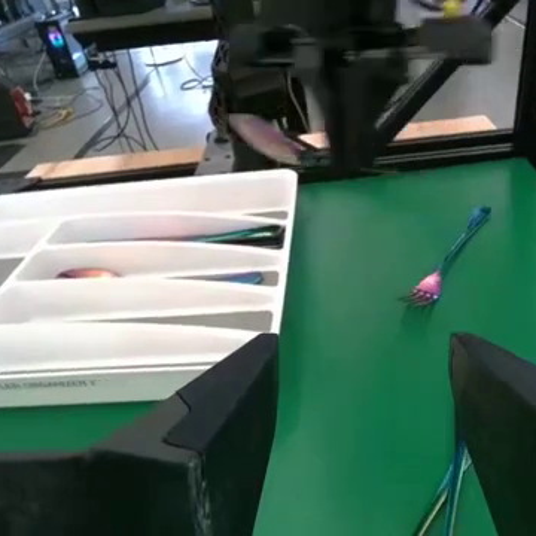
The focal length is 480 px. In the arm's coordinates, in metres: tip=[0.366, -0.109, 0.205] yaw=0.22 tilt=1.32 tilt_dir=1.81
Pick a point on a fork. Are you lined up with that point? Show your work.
Fork: pixel (445, 261)
Going straight down, the gripper lands: below the image
Gap right in the image ≈ 0.088 m
Gap up in the image ≈ 0.321 m
Image right, in the arm's axes = (cos(yaw), sin(yaw)) = (cos(0.22), sin(0.22)) = (0.976, 0.218)
Image up, in the arm's axes = (-sin(yaw), cos(yaw)) = (-0.218, 0.976)
Move = gap right × image right + gap up × image up = 0.088 × (0.976, 0.218) + 0.321 × (-0.218, 0.976) = (0.016, 0.332) m
Goal = tip + move = (0.366, -0.109) + (0.016, 0.332) = (0.382, 0.223) m
Distance to move = √(0.016² + 0.332²) = 0.332 m
Lined up (within 0.02 m)? 0.332 ≥ 0.02, so no
